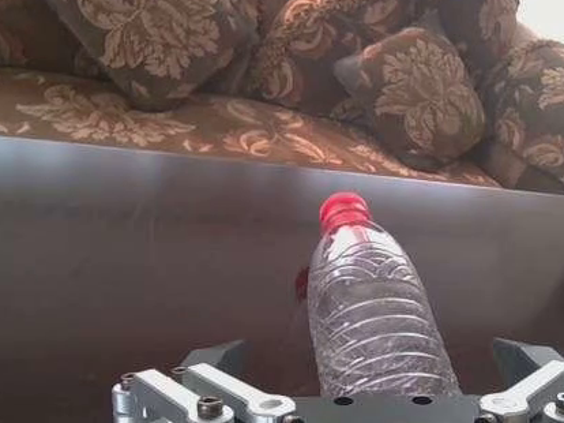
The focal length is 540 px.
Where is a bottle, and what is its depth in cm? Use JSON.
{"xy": [375, 334], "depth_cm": 23.9}
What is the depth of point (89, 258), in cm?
29.3
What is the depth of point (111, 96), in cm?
115.5
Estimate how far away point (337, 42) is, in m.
1.338
